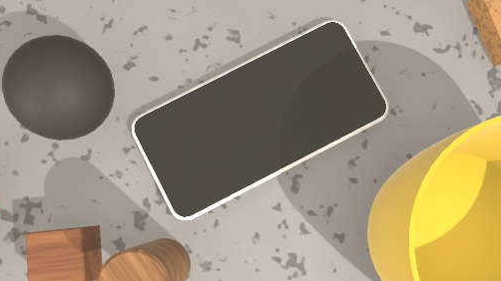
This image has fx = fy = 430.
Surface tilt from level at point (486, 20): 89°
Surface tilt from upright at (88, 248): 1°
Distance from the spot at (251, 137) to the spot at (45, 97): 11.2 cm
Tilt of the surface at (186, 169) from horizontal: 0°
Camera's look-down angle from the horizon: 81°
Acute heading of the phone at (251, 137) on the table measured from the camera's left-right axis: 28°
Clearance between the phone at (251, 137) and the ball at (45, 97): 1.5 cm
